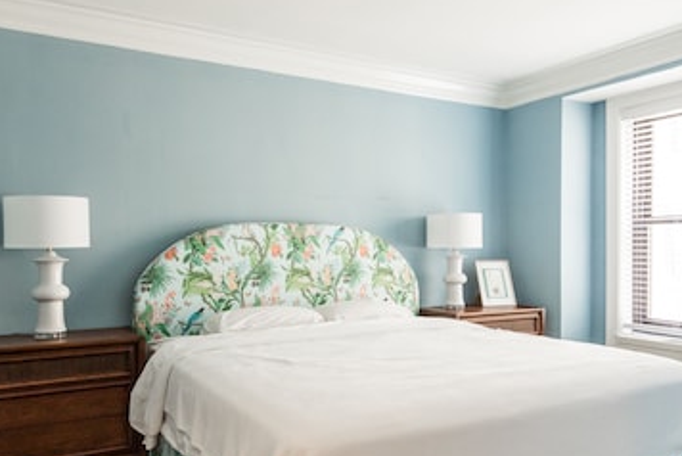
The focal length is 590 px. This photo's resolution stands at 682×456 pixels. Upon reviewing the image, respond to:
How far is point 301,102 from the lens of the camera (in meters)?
3.99

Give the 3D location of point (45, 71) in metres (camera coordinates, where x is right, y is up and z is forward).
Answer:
(-1.58, 0.82, 3.22)

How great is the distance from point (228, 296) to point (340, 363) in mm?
1307

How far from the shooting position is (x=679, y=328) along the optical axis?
13.5ft

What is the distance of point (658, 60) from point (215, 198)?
9.37 feet

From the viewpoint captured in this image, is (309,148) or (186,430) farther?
(309,148)

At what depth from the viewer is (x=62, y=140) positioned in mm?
3230

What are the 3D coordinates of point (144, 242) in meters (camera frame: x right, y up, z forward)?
(-1.14, -0.09, 3.41)

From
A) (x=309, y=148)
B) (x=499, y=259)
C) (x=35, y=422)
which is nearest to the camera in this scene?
(x=35, y=422)

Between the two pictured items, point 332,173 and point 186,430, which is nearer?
point 186,430

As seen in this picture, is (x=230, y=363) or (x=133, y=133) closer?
(x=230, y=363)

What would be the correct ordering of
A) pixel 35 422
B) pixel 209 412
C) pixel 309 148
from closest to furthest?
pixel 209 412 → pixel 35 422 → pixel 309 148

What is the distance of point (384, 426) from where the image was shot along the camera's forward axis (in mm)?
1600

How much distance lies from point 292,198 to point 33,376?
1.90 m

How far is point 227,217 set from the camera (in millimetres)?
3680

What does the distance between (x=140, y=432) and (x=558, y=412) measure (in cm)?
188

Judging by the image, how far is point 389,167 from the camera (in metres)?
4.36

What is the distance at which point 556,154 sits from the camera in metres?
4.51

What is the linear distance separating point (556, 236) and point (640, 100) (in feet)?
3.61

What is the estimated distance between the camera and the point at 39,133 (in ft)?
10.4

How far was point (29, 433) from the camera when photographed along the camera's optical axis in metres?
2.58

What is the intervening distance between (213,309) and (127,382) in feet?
2.36

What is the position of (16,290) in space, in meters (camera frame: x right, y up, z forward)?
(-1.70, -0.33, 3.06)
